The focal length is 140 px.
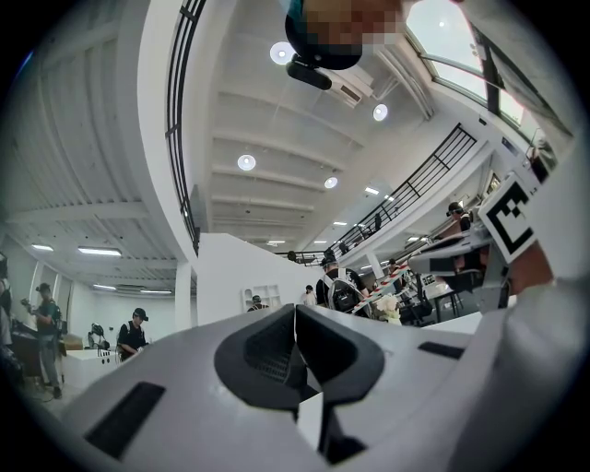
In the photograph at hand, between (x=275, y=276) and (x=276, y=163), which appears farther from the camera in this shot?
(x=276, y=163)

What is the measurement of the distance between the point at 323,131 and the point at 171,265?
21.733ft

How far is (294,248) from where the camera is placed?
1149.9 centimetres

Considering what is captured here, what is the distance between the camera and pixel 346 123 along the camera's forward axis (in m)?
4.278

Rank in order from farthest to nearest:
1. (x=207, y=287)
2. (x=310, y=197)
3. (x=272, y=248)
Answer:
(x=272, y=248), (x=310, y=197), (x=207, y=287)

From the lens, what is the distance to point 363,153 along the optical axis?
223.59 inches

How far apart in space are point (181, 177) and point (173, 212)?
121.5cm

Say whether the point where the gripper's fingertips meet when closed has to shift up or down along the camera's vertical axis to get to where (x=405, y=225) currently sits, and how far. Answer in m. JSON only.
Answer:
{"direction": "up", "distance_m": 0.412}

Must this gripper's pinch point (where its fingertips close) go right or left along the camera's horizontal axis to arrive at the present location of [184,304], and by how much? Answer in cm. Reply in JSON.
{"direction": "left", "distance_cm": 218.6}

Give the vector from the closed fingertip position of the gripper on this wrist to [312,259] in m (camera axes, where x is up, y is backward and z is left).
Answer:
(-1.318, -7.736, -0.995)

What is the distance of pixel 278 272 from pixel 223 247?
6.305 feet

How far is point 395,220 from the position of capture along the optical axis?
4.341 meters

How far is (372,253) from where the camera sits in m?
5.376

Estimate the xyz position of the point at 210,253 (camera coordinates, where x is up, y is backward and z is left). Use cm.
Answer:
(-55.4, -379.9, 255.0)

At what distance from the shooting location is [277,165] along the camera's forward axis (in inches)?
224.89

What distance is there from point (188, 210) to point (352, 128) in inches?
249.00

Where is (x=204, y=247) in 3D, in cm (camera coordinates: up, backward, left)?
(-36.7, -382.4, 279.8)

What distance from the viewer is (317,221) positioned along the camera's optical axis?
905.3cm

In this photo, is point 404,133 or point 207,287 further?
point 404,133

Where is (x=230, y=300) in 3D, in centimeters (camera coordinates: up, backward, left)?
(-172.6, -333.3, 172.1)

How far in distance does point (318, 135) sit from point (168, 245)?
5.936m

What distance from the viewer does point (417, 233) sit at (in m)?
5.579

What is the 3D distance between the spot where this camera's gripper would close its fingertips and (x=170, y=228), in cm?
236.6

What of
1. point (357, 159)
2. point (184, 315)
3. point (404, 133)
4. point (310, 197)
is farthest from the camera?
point (310, 197)

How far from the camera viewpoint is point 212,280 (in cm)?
342.5

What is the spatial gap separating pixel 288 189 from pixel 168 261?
5979mm

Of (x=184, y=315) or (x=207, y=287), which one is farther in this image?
(x=207, y=287)
